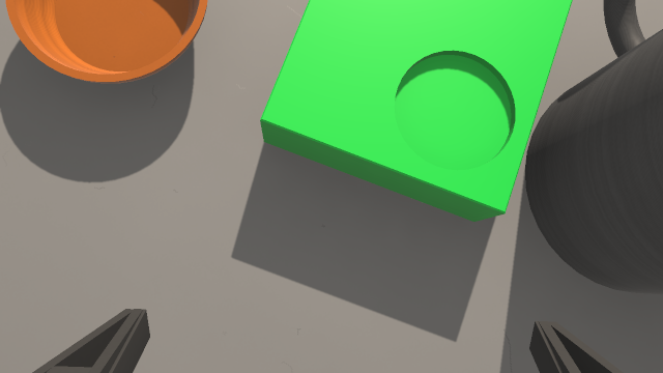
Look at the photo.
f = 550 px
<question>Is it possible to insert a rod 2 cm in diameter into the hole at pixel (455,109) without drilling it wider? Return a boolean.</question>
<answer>True</answer>
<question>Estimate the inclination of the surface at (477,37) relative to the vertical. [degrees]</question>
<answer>90 degrees.</answer>
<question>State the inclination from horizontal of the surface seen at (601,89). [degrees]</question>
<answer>90 degrees.</answer>
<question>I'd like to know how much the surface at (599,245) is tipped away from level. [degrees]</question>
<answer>90 degrees.</answer>
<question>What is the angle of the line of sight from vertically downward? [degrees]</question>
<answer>10 degrees.</answer>
